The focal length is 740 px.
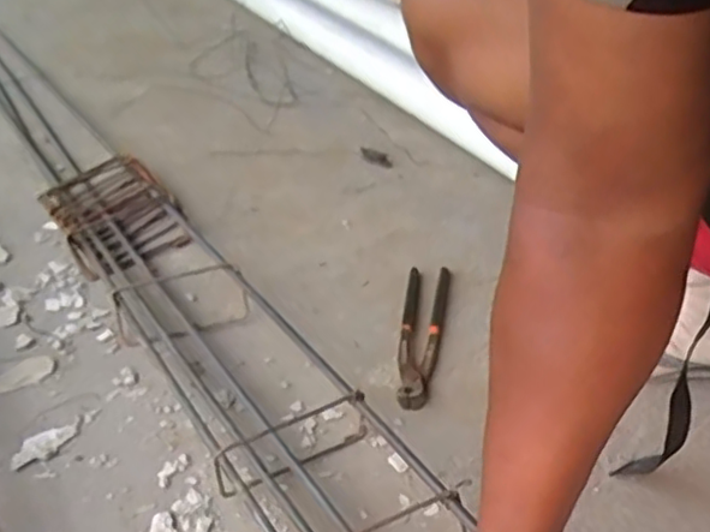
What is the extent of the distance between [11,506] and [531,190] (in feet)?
1.971

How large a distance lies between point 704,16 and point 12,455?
0.736m

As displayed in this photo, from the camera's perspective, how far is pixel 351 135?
1235 millimetres

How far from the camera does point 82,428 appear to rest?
2.558ft

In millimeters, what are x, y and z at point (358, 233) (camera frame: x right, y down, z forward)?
(7, -44, 1034)

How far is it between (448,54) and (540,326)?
29.1 centimetres

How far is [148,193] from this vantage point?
110.2 cm

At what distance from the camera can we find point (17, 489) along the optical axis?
72.2 centimetres

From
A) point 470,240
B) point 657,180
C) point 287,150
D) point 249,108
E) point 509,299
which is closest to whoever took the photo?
point 657,180

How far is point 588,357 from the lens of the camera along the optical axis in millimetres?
344

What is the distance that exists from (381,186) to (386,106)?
0.269 m

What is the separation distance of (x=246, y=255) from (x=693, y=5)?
2.620ft

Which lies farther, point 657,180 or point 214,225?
point 214,225

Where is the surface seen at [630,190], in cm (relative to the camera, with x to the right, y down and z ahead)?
(11.9, -3.3, 31.3)

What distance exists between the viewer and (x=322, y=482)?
67.8 centimetres

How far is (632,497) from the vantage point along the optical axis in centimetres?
62.6

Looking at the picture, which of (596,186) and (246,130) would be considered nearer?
(596,186)

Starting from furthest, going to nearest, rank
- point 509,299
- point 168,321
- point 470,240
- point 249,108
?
point 249,108 → point 470,240 → point 168,321 → point 509,299

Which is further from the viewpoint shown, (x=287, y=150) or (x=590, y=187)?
(x=287, y=150)

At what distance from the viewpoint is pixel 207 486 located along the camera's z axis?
69.2cm

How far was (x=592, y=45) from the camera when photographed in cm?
27.3

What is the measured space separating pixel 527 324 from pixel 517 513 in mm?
105

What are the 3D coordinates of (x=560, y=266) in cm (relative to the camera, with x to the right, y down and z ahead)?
(9.5, 0.0, 33.6)
